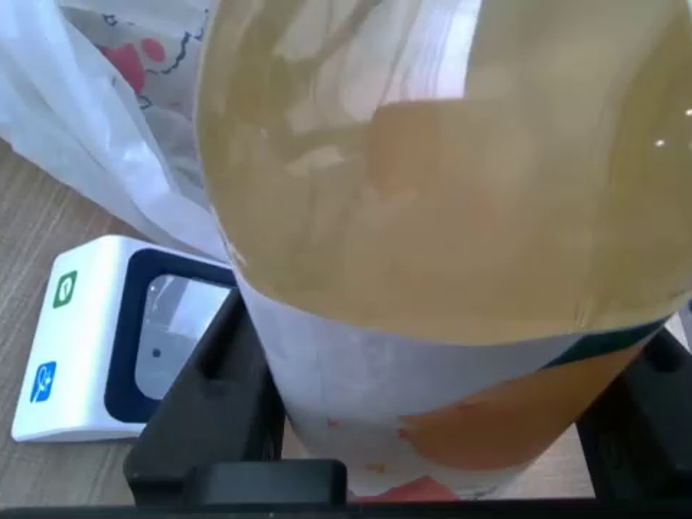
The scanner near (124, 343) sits 228 mm from the camera.
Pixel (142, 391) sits 227 mm from the camera.
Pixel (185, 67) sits 330 mm from the camera.
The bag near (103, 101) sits 226 mm from the camera.
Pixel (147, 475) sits 69 mm from the camera.
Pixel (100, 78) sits 226 mm from the camera.
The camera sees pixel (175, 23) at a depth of 324 mm.
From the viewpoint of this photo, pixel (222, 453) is 70 mm away.
